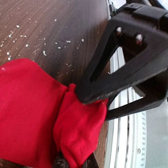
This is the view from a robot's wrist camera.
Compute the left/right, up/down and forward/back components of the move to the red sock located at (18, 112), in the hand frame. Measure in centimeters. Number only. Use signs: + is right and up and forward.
-4.3, 3.5, 0.2
